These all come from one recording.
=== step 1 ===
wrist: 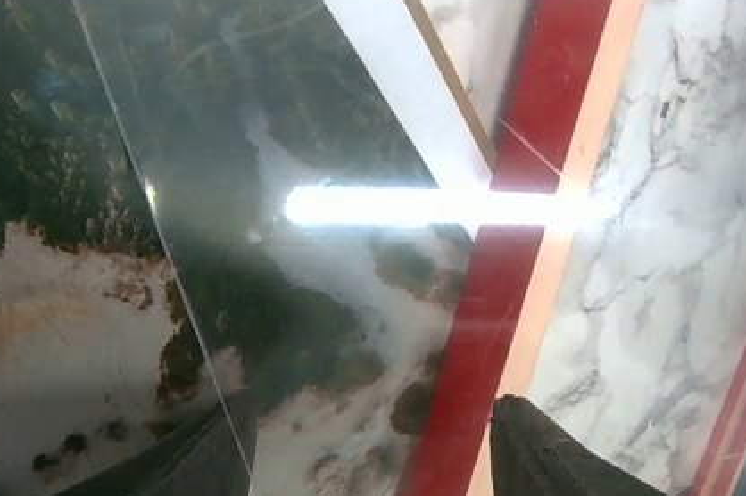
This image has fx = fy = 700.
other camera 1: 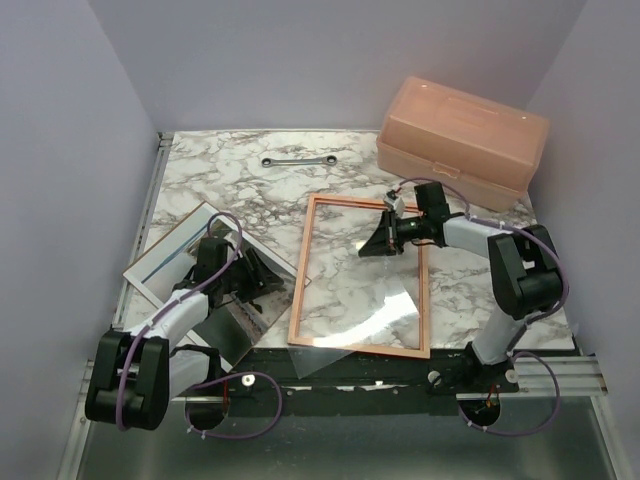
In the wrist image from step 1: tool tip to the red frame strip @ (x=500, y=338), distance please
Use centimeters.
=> 5 cm.
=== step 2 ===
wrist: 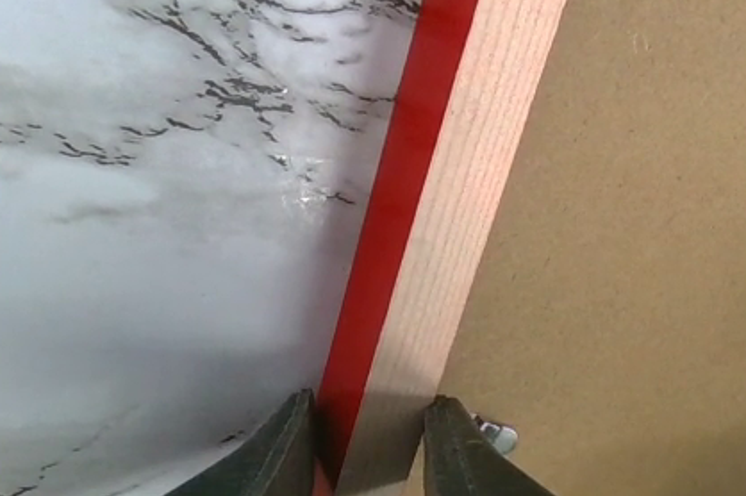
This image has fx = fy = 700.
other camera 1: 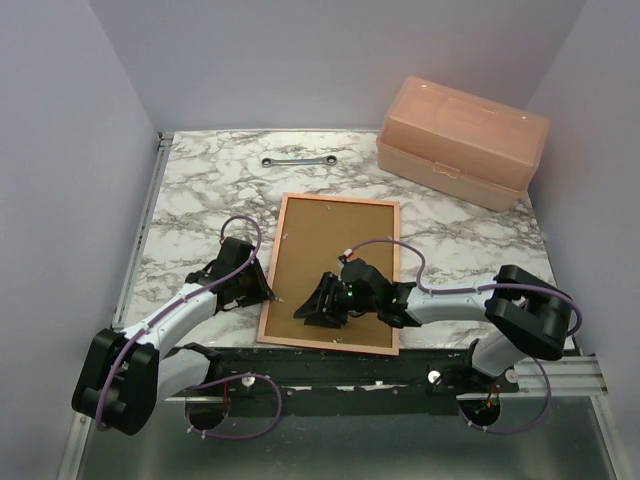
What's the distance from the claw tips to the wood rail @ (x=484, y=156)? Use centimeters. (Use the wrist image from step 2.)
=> 6 cm.
